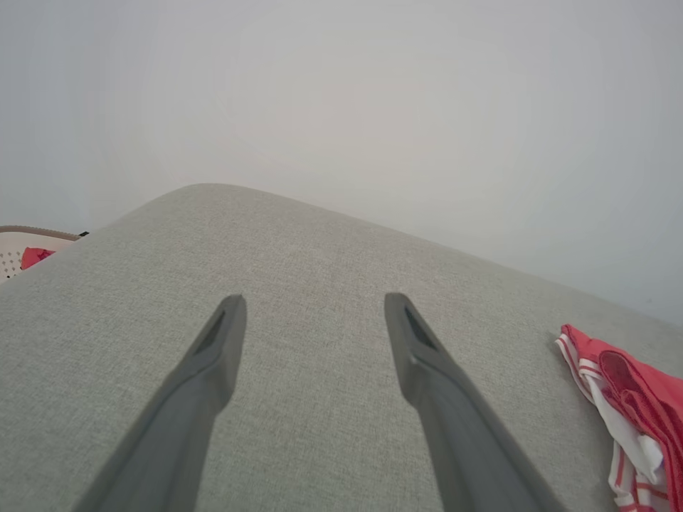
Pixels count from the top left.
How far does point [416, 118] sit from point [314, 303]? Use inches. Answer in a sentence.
Between point [314, 303] and point [416, 118], the distance is 17.9 inches.
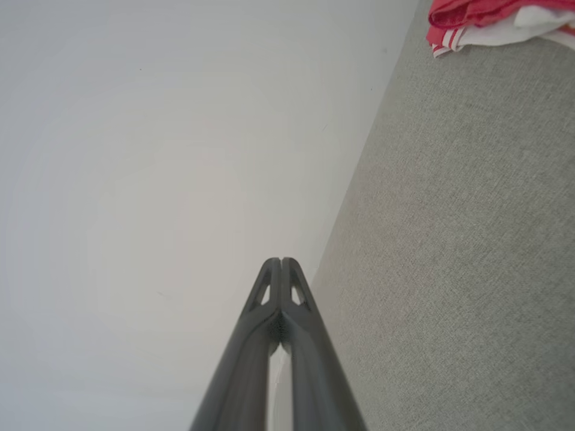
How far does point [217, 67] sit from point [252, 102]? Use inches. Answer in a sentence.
Between point [252, 102] and point [217, 67], the distance is 3.3 inches.
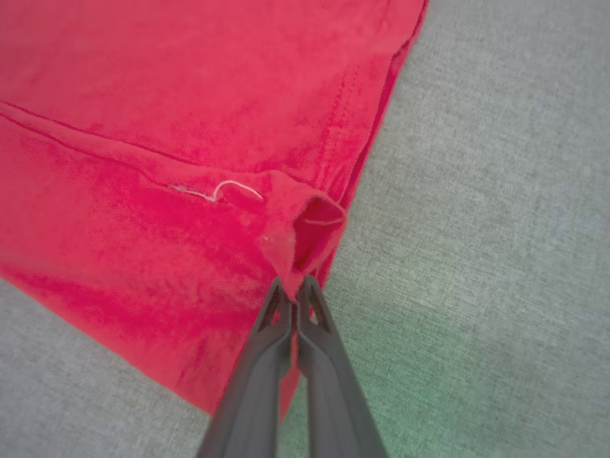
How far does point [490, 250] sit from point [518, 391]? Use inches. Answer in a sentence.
Between point [518, 391] and point [490, 250], the distance is 2.1 inches.
